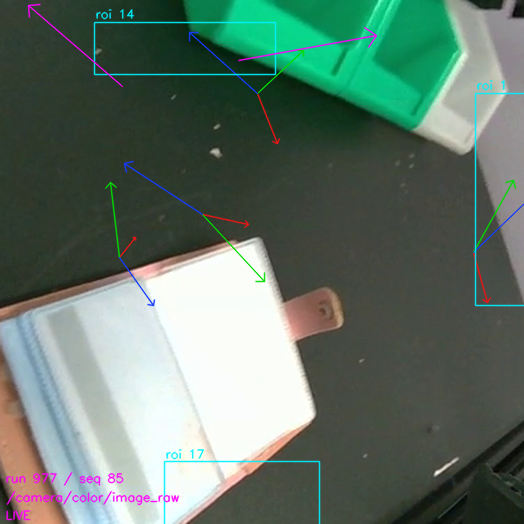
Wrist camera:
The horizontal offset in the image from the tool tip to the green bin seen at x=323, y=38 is six centimetres to the right.
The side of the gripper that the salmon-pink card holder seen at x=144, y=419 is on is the left.
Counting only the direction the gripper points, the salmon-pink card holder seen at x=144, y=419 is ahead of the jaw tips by ten centimetres.
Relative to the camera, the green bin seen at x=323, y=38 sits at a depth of thirty-three centimetres.
